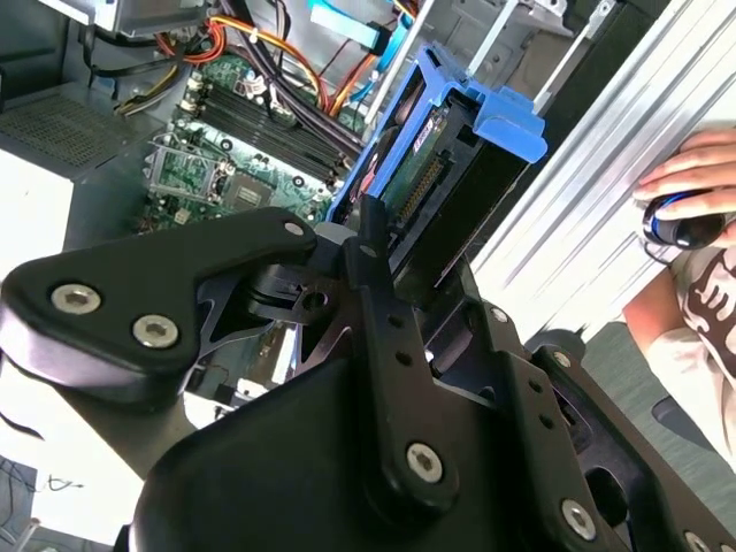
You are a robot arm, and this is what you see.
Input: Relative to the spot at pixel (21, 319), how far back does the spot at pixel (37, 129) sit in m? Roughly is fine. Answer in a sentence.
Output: The range offset of the spot at pixel (37, 129) beyond the spot at pixel (21, 319) is 0.27 m.
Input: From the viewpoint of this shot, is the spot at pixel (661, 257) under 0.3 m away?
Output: no
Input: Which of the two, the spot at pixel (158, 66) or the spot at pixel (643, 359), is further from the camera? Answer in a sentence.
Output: Comparing the spot at pixel (643, 359) and the spot at pixel (158, 66), the more distant object is the spot at pixel (643, 359).
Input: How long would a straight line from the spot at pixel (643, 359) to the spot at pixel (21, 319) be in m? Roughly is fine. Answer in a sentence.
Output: The segment joining the spot at pixel (643, 359) and the spot at pixel (21, 319) has a length of 1.96 m.
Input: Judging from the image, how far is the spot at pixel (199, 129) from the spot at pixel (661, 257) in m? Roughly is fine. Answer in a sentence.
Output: Between the spot at pixel (199, 129) and the spot at pixel (661, 257), the distance is 0.49 m.
